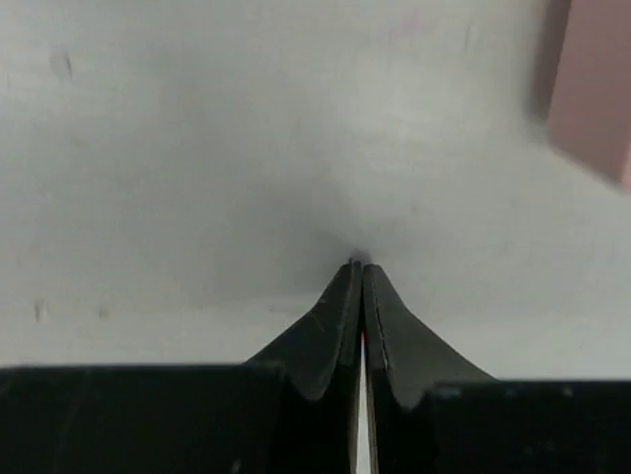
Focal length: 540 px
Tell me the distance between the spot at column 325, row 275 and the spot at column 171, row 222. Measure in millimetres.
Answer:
43 millimetres
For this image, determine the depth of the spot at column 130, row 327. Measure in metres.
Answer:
0.150 metres
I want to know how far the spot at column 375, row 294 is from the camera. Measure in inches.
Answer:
4.6 inches
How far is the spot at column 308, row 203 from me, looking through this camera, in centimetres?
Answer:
13.6 centimetres
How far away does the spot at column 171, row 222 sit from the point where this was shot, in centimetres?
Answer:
13.5 centimetres
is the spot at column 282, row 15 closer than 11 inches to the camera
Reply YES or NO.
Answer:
YES
